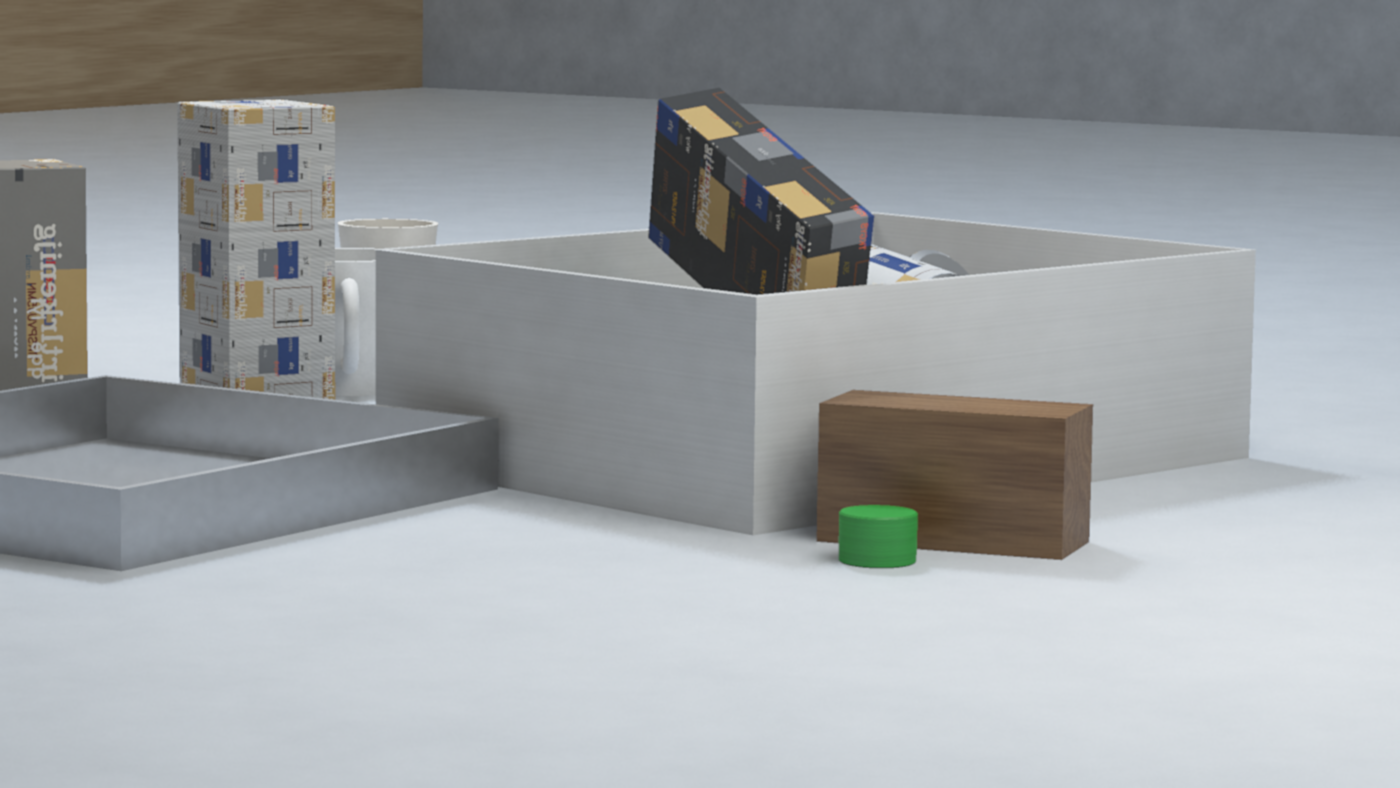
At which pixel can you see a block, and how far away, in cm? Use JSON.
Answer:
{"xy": [961, 469], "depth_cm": 180.2}

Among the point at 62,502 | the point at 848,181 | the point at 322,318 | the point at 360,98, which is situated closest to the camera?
the point at 62,502

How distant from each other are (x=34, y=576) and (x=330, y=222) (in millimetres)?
552

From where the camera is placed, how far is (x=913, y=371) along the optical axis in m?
1.92

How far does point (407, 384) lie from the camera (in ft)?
6.68

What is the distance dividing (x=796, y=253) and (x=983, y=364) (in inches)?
4.89

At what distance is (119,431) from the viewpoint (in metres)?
2.12

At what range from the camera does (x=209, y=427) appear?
2.08m

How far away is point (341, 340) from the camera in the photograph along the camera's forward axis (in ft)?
7.63

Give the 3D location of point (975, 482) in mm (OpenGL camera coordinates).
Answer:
(134, -43, -1800)

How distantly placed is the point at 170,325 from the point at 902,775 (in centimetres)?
142.9

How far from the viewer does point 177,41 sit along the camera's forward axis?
17.674 feet

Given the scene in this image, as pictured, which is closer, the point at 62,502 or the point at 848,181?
the point at 62,502

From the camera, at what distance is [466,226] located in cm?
349.9

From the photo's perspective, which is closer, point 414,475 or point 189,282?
point 414,475

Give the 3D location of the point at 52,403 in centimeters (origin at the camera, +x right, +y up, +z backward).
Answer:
(-36.5, -0.5, -208.2)

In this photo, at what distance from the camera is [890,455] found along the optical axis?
1813 mm

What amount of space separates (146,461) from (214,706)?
607 mm
